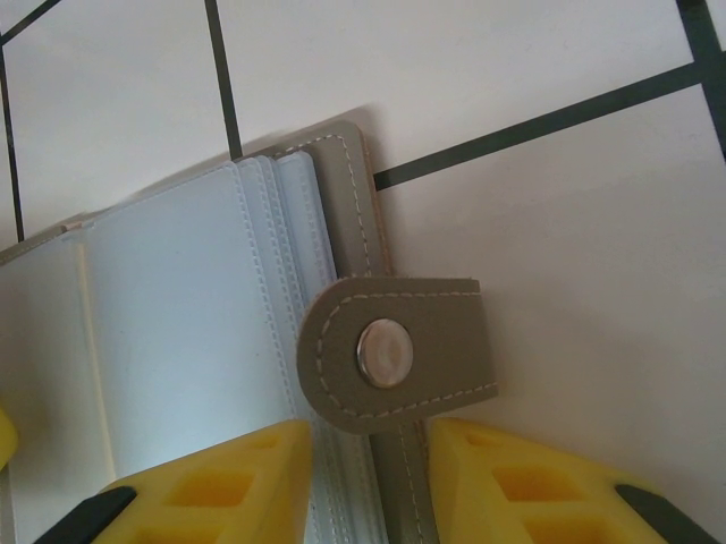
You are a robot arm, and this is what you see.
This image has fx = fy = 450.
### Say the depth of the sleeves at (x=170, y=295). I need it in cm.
10.9 cm

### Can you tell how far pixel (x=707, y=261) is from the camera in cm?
7.3 cm

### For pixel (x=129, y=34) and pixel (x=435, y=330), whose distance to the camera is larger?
Pixel (x=129, y=34)

